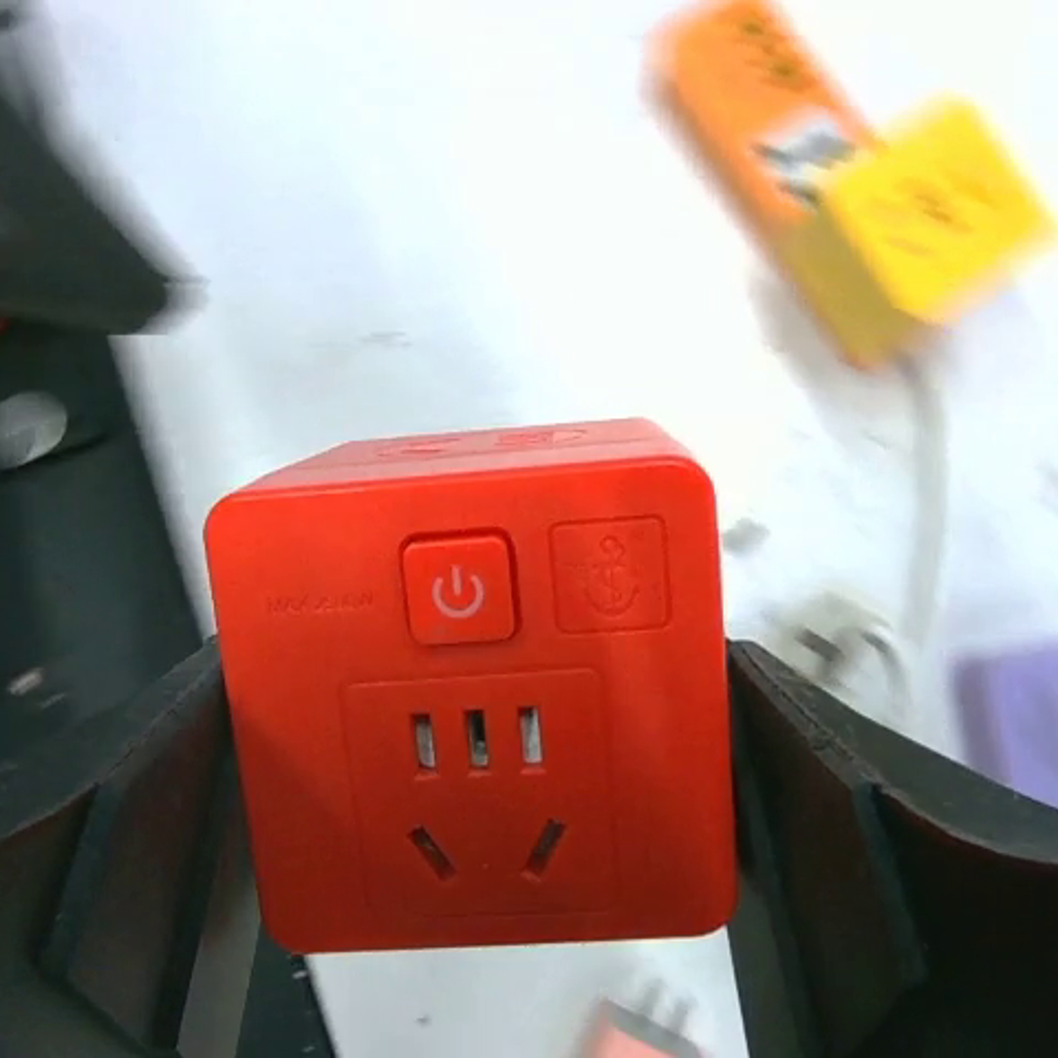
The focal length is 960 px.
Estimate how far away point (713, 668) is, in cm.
10.6
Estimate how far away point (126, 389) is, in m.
0.414
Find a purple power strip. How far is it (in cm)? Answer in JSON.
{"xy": [1048, 732], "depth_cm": 35.1}
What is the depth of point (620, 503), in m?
0.104
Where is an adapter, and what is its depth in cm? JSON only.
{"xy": [463, 578], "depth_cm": 10.5}
